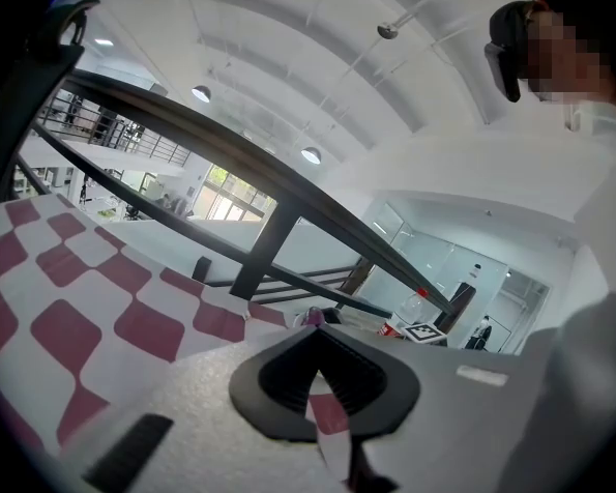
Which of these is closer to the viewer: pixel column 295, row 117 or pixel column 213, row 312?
Pixel column 213, row 312
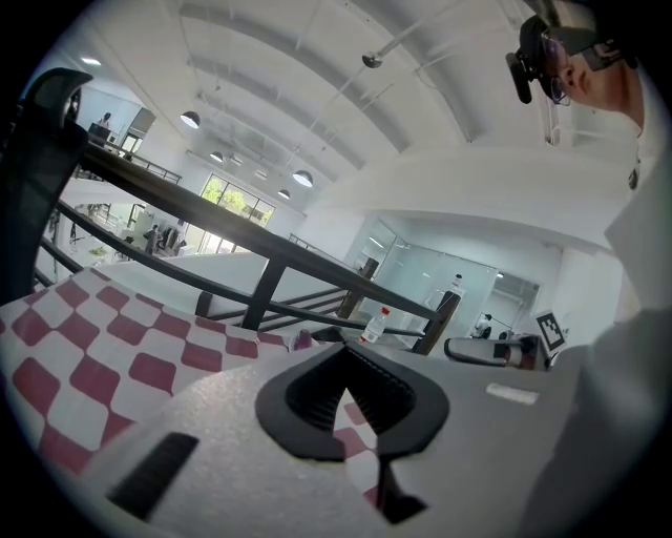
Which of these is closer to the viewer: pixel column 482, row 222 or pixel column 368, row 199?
Pixel column 482, row 222
